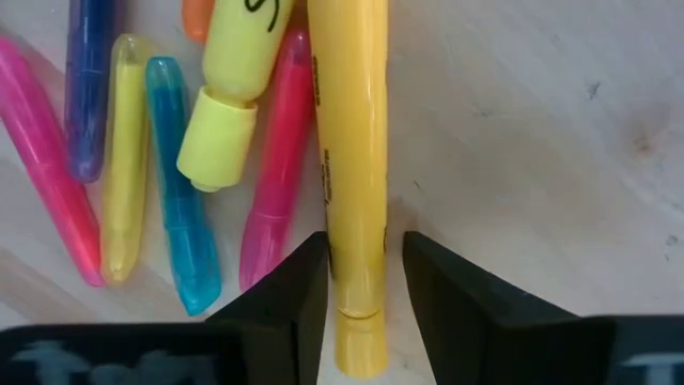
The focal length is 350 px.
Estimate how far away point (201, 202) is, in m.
0.11
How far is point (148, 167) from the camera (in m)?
0.11
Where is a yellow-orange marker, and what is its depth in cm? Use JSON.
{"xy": [129, 122], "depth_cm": 9.8}
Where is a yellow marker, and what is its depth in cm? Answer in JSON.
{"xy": [347, 22], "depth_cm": 7.0}
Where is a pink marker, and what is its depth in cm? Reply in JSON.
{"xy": [27, 113], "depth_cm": 10.5}
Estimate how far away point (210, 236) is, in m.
0.11
